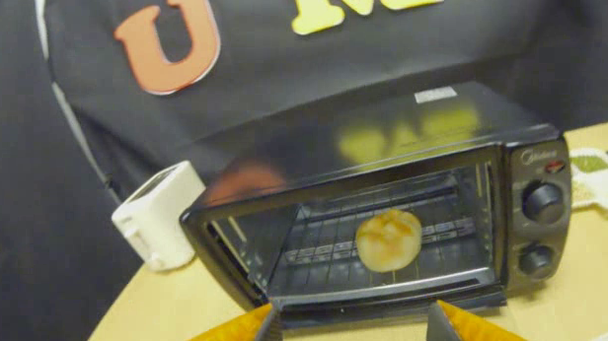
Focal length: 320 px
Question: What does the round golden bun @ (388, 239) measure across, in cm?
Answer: Probably around 7 cm.

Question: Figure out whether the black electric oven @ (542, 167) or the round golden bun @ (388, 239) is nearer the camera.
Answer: The black electric oven is closest.

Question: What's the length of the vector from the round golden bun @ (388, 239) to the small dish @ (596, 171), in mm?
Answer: Just about 367 mm.

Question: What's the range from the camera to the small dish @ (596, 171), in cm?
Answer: Estimated at 39 cm.

